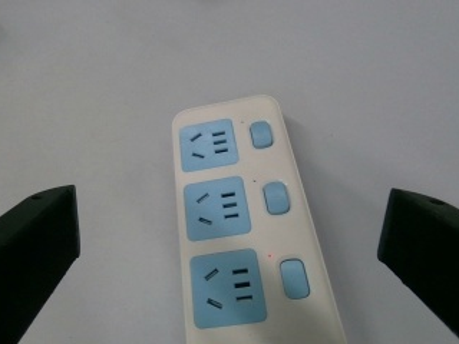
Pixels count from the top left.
The estimate for the length of the switch near (294, 278) is 0.02 metres.
The switch near (294, 278) is roughly 0.01 metres across.
The camera sees the switch near (294, 278) at a depth of 0.15 metres.
